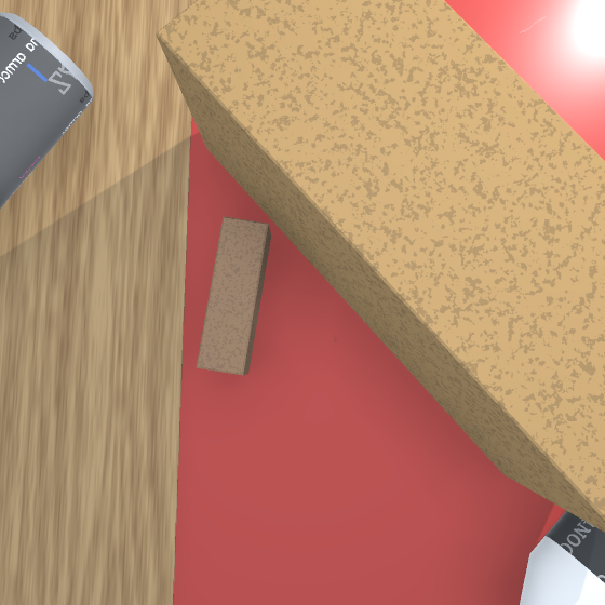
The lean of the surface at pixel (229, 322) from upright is 90 degrees.
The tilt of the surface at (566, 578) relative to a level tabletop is 50 degrees.
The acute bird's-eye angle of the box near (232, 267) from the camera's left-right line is 81 degrees.
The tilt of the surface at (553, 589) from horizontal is 59 degrees.
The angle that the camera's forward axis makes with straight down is 7 degrees.
